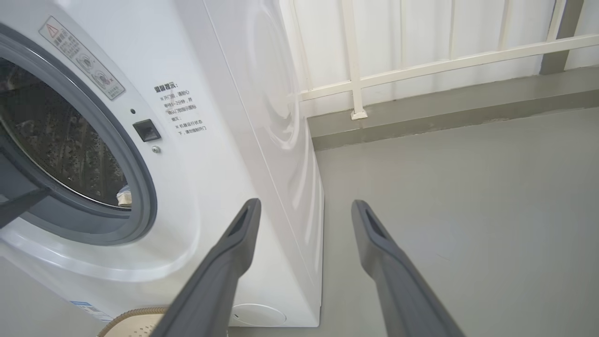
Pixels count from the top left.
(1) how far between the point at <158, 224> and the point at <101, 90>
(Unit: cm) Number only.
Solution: 18.5
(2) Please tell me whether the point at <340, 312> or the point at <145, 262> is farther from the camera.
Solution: point at <340, 312>
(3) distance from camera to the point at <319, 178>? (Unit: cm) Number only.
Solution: 66.5
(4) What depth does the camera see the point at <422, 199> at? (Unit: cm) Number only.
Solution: 60.8
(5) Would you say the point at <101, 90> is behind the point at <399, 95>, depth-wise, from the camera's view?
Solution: No.
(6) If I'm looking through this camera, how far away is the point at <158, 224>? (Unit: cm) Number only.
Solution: 31.3
